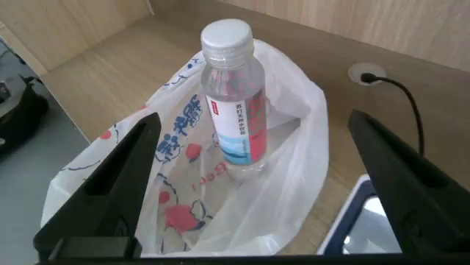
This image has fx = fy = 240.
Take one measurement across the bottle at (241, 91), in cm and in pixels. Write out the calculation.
Actual size ≈ 5.3 cm
Opposite edges: (206, 93), (264, 91)
Apparent size = √((264 - 206)² + (93 - 91)²) = 58 px
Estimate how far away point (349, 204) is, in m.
0.218
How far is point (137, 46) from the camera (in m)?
0.589
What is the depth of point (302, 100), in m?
0.328
